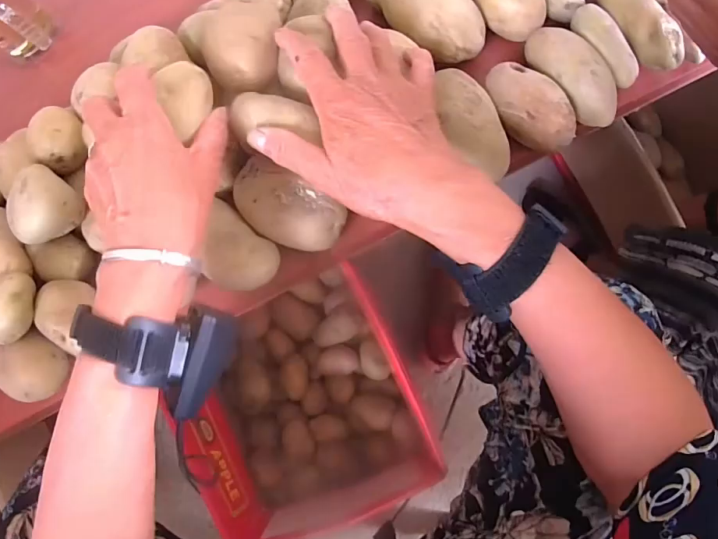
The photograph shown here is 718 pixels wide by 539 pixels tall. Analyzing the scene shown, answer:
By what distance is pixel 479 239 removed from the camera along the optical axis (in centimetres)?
23.6

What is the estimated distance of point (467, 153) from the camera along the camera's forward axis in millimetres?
331

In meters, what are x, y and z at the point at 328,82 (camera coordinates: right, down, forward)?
(-0.013, -0.106, 0.260)

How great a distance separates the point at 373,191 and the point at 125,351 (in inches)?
5.95

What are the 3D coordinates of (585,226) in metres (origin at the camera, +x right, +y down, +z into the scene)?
(0.376, -0.077, 0.728)

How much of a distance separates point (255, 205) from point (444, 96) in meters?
0.16

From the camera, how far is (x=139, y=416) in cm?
22.2

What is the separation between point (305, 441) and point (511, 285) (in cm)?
50.8

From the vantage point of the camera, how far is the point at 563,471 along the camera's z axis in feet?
0.93

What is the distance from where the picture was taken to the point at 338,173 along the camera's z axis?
25.6cm

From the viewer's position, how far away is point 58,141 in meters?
0.32

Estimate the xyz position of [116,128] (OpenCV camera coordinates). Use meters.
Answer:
(-0.131, -0.082, 0.236)

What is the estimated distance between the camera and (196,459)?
1.541ft

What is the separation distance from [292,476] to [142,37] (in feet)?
1.92

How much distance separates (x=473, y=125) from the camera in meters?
0.33

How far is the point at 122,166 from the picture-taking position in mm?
233
